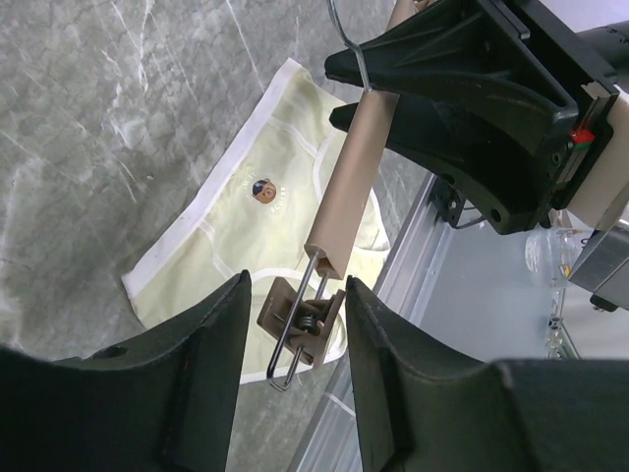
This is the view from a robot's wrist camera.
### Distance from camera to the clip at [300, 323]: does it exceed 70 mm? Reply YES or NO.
YES

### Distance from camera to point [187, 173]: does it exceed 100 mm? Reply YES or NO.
YES

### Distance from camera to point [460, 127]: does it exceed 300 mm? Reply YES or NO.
NO

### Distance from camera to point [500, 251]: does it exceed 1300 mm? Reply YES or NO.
NO

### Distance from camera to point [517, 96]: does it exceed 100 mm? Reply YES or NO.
YES

